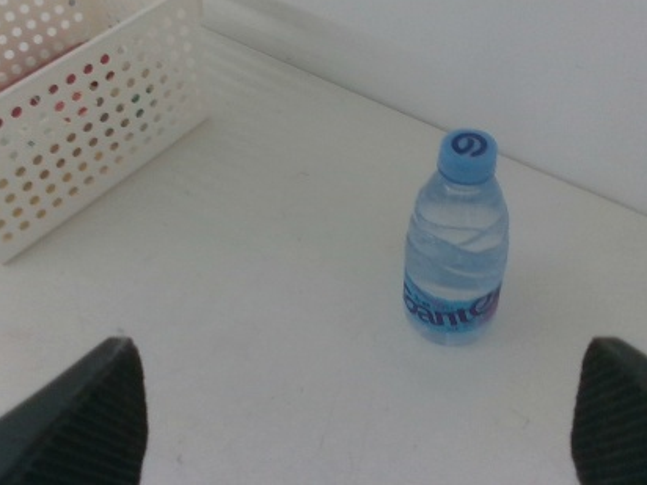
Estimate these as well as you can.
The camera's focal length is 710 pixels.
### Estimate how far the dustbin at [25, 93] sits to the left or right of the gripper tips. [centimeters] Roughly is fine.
21 centimeters to the left

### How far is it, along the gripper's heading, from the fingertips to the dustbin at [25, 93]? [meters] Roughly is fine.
0.37 meters

